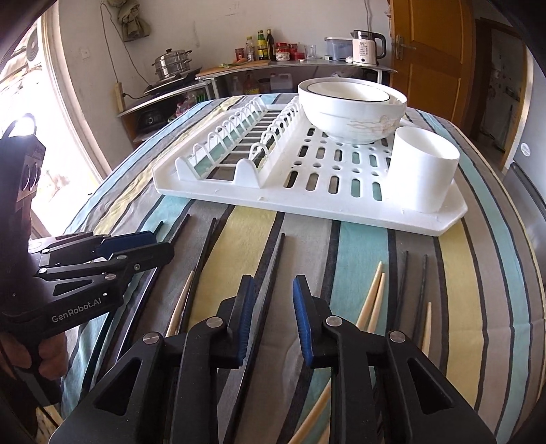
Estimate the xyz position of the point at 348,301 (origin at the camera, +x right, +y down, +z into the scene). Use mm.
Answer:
(54, 50, 135)

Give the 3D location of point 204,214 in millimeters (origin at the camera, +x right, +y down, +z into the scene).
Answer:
(-68, -15, 207)

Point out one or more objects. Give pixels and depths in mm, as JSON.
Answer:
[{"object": "white drying rack", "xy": [307, 202], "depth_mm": 187}, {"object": "upright white cylindrical holder", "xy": [423, 174], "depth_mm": 136}]

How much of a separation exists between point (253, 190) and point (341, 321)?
0.158 metres

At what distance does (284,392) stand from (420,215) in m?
0.182

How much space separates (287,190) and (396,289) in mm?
133

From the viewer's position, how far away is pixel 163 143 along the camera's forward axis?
0.364 m

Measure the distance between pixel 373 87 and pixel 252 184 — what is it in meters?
0.246

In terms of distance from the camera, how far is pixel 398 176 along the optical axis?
0.535 feet

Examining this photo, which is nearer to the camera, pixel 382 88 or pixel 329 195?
pixel 329 195

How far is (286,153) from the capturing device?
0.252 meters

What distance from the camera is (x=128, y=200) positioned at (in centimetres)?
24.9

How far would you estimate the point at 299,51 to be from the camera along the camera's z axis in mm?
1087

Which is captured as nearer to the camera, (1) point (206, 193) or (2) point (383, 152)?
(1) point (206, 193)

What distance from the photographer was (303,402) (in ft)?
0.313

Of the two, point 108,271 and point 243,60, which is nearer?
point 108,271

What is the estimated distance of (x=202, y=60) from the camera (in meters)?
1.169

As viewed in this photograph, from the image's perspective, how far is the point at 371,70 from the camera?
97.9 cm
